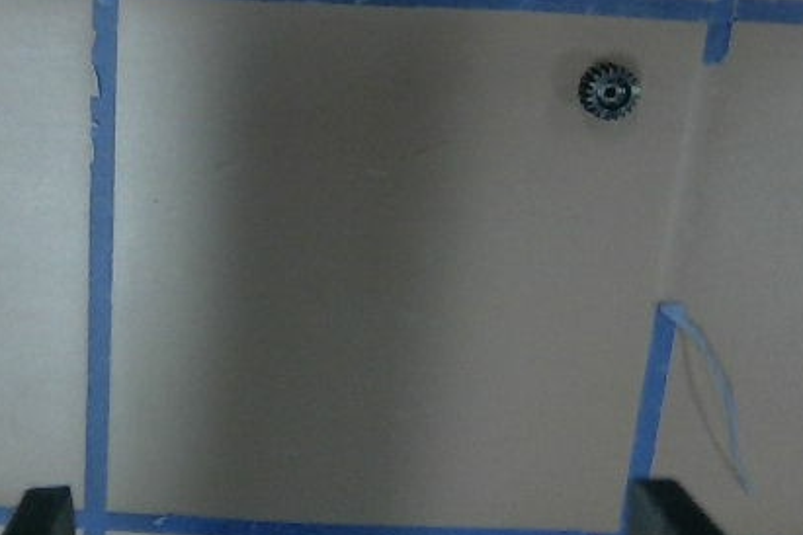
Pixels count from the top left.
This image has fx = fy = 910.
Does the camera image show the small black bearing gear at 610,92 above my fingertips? yes
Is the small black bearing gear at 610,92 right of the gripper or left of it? right
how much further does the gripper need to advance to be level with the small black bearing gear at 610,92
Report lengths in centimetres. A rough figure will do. 21
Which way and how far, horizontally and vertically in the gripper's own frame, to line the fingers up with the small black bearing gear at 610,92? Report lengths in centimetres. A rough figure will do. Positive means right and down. (12, -7)
